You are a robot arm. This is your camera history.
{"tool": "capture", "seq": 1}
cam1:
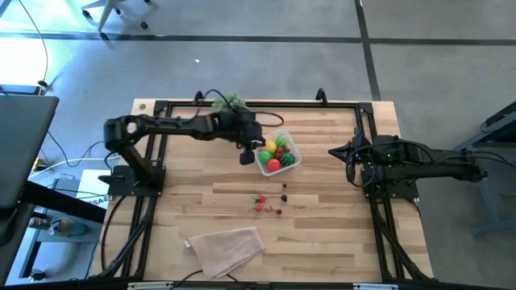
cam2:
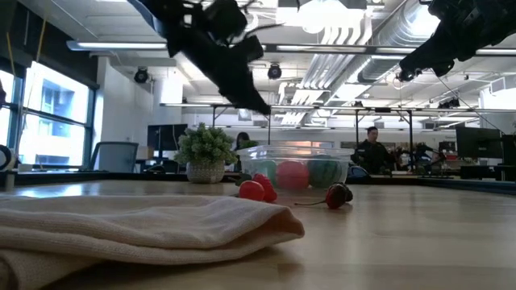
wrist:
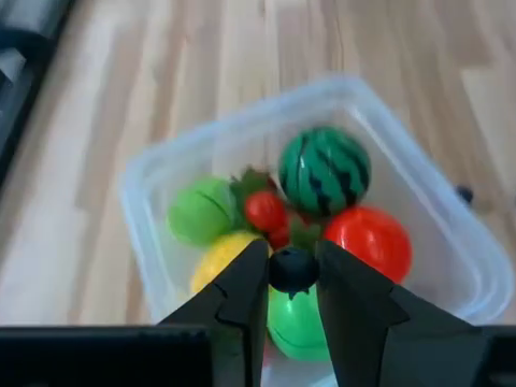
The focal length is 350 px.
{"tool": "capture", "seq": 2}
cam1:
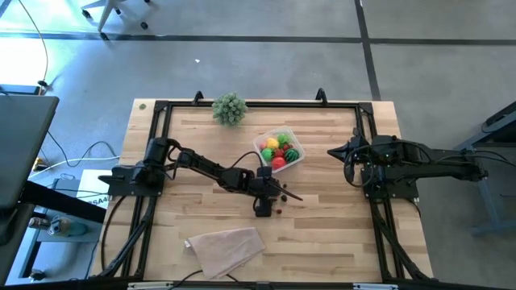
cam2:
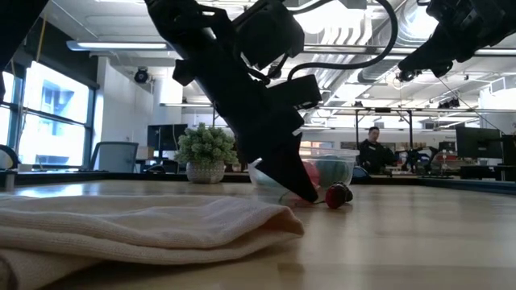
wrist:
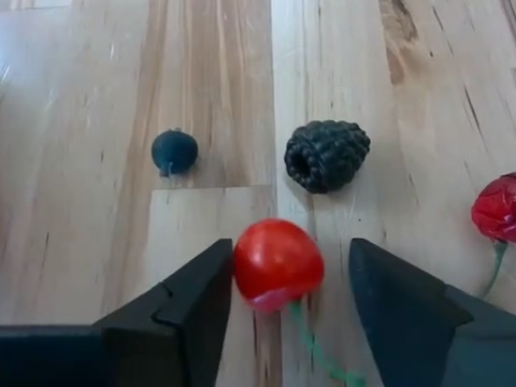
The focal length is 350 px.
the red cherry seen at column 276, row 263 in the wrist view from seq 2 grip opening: 1.0 inches.
